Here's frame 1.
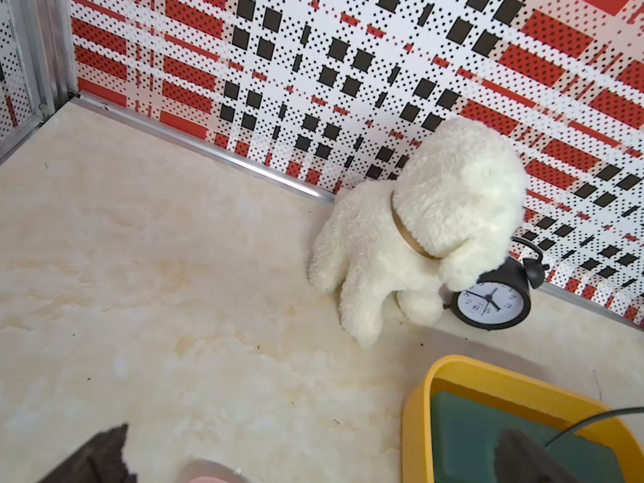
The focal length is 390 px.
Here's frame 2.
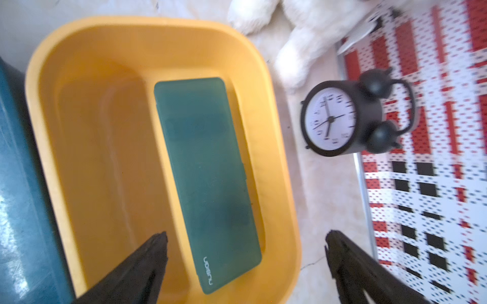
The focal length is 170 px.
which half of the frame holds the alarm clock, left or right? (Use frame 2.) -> Right
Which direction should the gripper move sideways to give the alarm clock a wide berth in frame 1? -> Left
